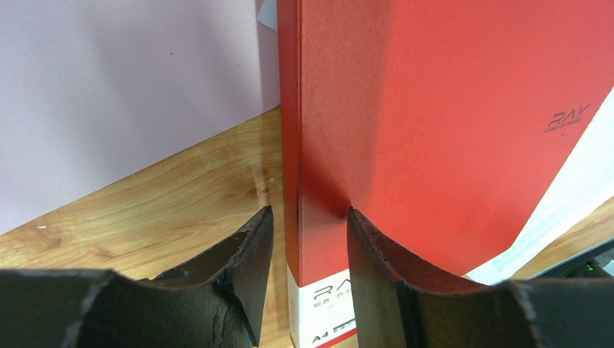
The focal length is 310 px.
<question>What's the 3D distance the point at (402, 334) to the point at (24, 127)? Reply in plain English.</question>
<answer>~12.4 centimetres</answer>
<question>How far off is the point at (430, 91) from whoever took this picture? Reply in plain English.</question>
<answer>13.4 centimetres, roughly.</answer>
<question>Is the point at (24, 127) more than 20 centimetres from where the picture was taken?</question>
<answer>No.</answer>
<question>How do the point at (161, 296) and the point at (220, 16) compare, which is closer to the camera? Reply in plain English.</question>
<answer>The point at (161, 296) is nearer the lens.</answer>
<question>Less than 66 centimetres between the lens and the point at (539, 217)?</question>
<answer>Yes.</answer>
